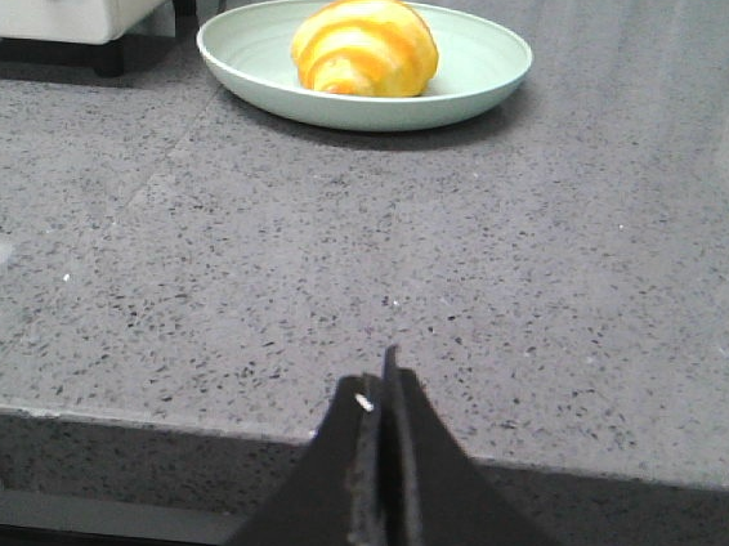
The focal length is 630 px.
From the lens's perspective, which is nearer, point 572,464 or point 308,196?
point 572,464

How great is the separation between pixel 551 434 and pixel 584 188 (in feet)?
0.50

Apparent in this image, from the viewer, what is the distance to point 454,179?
0.30 meters

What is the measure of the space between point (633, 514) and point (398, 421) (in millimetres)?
117

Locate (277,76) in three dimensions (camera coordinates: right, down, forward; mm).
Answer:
(-53, -119, 382)

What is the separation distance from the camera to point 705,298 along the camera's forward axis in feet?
0.77

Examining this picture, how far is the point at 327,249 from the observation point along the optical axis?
245mm

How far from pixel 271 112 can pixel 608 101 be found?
0.689 feet

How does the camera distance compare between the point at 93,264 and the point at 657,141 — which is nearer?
the point at 93,264

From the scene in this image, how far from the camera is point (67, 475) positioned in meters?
0.19

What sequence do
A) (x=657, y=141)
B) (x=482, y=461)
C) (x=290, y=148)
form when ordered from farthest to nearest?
1. (x=657, y=141)
2. (x=290, y=148)
3. (x=482, y=461)

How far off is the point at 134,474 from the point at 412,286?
10.8cm

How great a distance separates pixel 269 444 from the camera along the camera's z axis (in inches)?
6.89

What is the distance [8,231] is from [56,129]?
92mm

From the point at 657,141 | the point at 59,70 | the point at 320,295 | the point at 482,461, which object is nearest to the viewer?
the point at 482,461

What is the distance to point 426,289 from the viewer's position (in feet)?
0.75

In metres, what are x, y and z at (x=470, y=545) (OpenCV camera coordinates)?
(0.011, 0.028, 0.066)

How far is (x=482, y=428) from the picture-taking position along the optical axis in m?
0.18

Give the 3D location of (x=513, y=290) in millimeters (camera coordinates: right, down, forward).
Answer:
(54, 6, 231)

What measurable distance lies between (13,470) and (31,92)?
239 millimetres

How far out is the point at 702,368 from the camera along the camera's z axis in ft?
0.67

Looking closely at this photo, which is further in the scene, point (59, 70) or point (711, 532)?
point (59, 70)

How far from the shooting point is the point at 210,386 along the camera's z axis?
0.19 metres
